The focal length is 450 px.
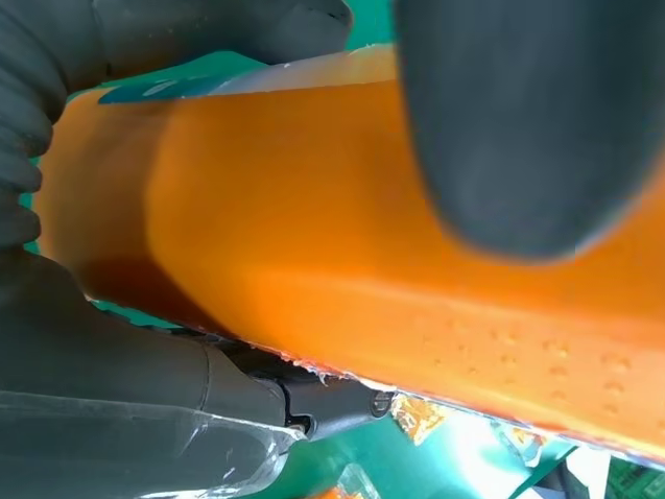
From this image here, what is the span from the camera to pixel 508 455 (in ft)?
1.945

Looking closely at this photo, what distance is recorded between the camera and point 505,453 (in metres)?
0.586

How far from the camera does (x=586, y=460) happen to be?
2.455 feet

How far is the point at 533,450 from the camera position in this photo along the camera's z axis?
0.461 meters

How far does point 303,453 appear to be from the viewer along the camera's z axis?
1.255 feet

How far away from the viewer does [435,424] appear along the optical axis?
17.82 inches
